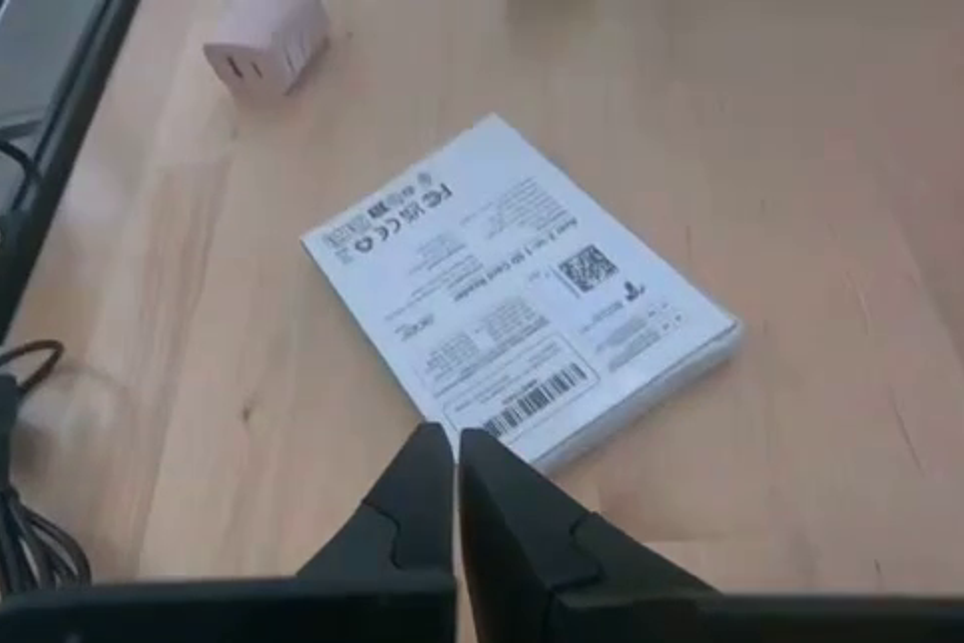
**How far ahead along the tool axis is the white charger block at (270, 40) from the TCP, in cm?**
21.2

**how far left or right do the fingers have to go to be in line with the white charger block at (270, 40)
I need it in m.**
left: 0.070

